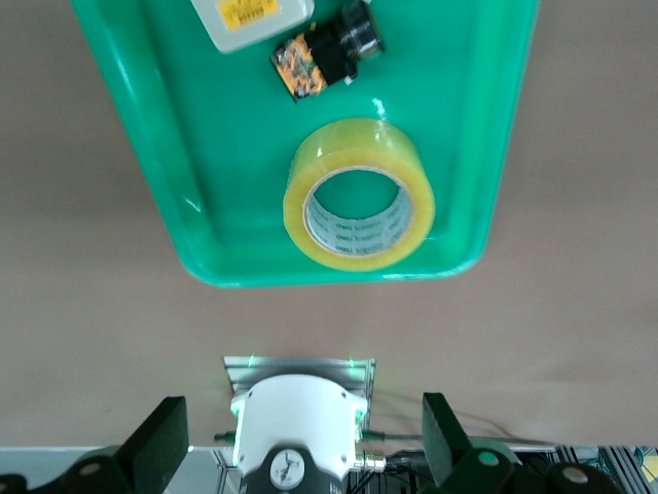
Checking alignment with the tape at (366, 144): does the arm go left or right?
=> right
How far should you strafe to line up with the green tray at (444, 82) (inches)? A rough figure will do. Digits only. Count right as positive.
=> +4
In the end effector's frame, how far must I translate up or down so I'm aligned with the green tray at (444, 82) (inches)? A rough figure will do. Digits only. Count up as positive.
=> +7
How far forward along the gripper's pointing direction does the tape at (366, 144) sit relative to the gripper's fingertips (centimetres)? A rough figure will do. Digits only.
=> 11
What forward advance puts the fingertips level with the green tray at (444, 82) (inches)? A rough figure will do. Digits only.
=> 5
